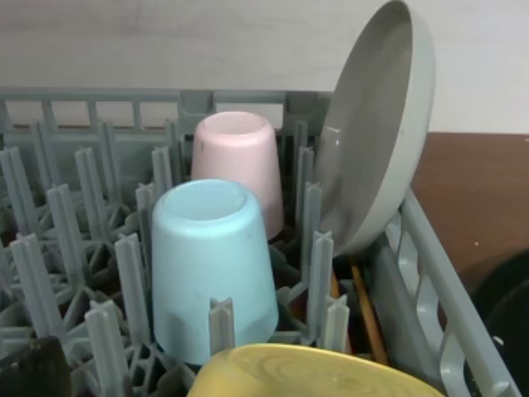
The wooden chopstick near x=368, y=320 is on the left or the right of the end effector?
right

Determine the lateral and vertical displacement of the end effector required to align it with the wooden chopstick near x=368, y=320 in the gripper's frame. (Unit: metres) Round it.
right by 0.04 and down by 0.14

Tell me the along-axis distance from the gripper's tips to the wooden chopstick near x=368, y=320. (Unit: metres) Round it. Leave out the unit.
0.17

